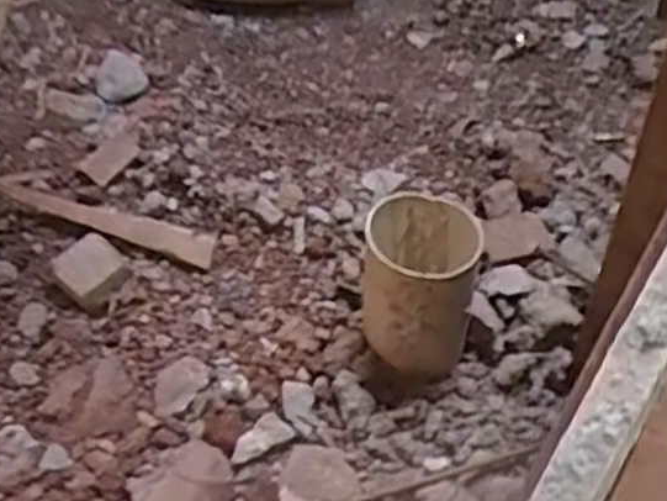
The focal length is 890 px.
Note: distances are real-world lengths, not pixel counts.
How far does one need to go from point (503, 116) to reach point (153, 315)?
0.403 m

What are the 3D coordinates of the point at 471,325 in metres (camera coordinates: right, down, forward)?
(0.116, 0.063, 0.747)

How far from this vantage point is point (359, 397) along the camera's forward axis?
27.80 inches

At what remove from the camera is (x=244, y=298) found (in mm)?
790

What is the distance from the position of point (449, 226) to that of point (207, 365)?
0.228m

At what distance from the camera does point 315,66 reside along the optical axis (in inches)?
38.71

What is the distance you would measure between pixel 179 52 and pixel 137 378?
0.404 metres

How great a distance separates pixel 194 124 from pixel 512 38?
1.194 ft

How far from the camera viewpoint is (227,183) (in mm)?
859

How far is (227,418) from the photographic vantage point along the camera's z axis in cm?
70.7

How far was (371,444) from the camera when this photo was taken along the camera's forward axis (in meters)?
0.699

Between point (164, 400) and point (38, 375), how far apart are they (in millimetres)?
111

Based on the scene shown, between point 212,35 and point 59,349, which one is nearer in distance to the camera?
point 59,349

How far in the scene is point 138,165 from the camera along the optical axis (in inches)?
33.92

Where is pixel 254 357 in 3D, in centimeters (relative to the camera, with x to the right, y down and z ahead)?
(-6.6, 8.9, 74.3)

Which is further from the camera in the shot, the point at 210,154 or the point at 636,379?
the point at 210,154

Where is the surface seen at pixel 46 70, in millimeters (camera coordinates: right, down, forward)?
(-310, -194, 963)

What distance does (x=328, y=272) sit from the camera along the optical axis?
0.794 m

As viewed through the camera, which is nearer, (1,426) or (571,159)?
(1,426)

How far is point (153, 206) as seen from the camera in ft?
2.763

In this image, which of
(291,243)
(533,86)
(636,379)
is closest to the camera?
(636,379)

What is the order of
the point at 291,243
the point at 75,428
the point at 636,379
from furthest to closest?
the point at 291,243, the point at 75,428, the point at 636,379

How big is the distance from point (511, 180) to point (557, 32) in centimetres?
24.1
